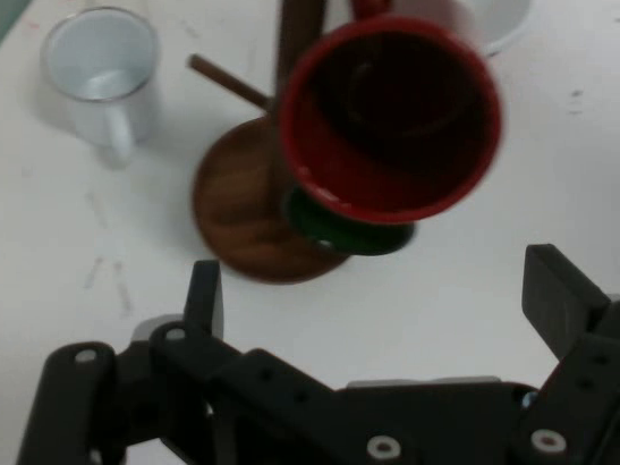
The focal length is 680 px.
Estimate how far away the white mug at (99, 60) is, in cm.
53.1
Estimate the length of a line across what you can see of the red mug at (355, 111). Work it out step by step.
Physical size ≈ 9.4 cm
Edge pixels: (290, 168), (449, 31)
Size in pixels = sqrt((449 - 290)^2 + (168 - 31)^2) = 210 px
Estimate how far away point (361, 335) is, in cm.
51.7
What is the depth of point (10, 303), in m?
0.509
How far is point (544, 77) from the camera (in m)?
0.618
